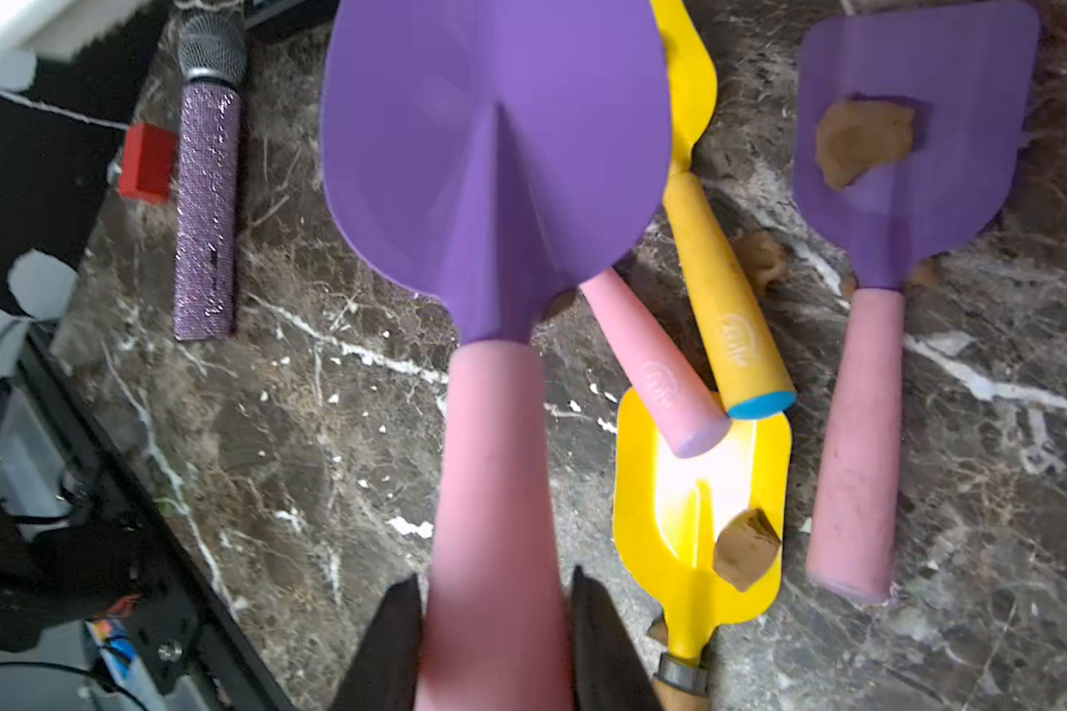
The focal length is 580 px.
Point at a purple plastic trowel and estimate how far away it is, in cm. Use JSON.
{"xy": [937, 59], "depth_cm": 21.1}
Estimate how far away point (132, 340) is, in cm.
51.5
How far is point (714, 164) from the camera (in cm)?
26.9
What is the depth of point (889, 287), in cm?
21.7
